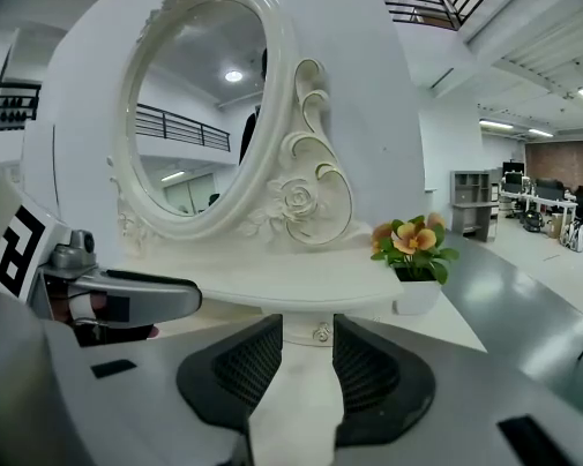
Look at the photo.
**Question:** What's the range from the camera to the flowers at column 413, row 245? Measure in cm. Digits only.
**Answer:** 19.6

**Question:** How far off is the drawer at column 313, row 332 from whoever took this picture? Measure in cm. Digits only.
**Answer:** 19.7

**Question:** what is distance between the flowers at column 413, row 245 and the drawer at column 313, row 332
Measure in cm. Digits only.
**Answer:** 17.1

**Question:** How far is it from the surface at column 365, row 242 over to the surface at column 170, row 247? Measure in cm. Digits only.
**Answer:** 42.2

**Question:** Would you say the surface at column 365, row 242 sits under 20 centimetres away from the camera? (yes/no)
**Answer:** No

**Question:** What's the distance to the surface at column 278, row 99 from the camera position? Measure in cm. Digits only.
**Answer:** 23.0

**Question:** distance from camera to the surface at column 232, row 300? Measure in cm. Digits only.
**Answer:** 21.0

**Question:** Identify whichever of the surface at column 344, row 267 and the surface at column 170, row 247 lies farther from the camera.
**Answer:** surface at column 170, row 247

